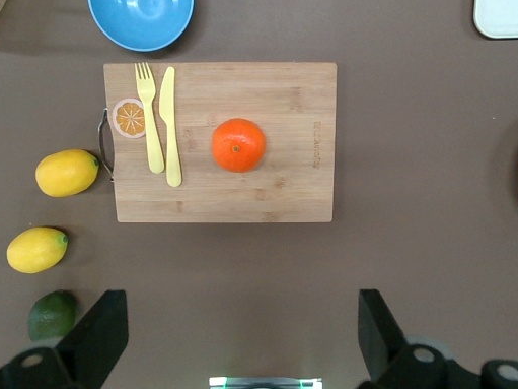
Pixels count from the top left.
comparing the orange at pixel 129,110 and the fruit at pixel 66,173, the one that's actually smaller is the orange.
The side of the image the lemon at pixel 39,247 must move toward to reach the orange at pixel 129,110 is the right.
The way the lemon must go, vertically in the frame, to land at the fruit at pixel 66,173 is up.
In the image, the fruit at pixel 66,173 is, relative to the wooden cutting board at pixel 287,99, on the left.
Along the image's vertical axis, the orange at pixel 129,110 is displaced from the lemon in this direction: up.
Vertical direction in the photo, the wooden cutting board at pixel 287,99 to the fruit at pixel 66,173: down.
